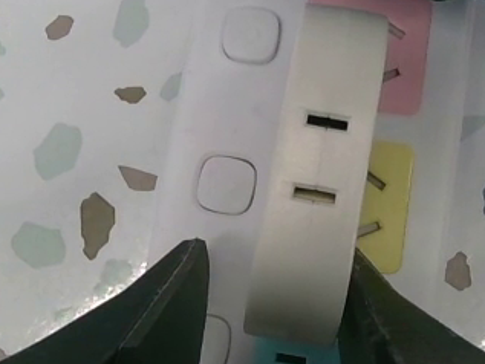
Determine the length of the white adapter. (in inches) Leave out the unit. 2.4
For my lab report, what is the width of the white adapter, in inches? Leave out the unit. 0.7
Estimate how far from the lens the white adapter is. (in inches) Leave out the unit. 4.1
